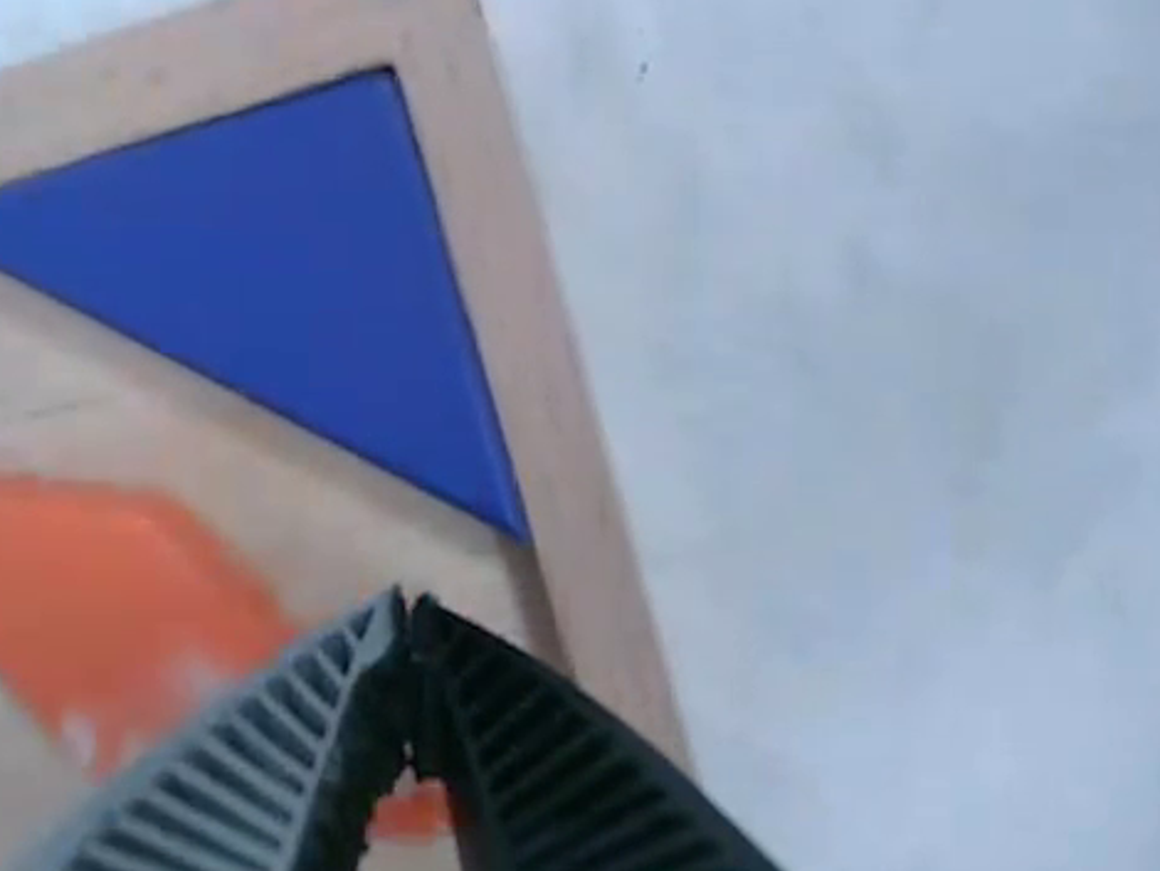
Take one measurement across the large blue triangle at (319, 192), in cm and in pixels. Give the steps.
Physical size ≈ 3.4 cm
Opposite edges: (220, 384), (381, 72)
Size in pixels = √((381 − 220)² + (384 − 72)²) = 351 px
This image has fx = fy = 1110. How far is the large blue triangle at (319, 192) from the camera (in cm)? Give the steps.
Depth = focal length × physical size / size in pixels = 1110 × 3.4 / 351 = 10.8 cm
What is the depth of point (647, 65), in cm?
11.0
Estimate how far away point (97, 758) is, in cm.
12.3
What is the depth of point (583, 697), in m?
0.10
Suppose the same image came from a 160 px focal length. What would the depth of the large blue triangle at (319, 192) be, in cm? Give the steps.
Depth = focal length × physical size / size in pixels = 160 × 3.4 / 351 = 1.5 cm
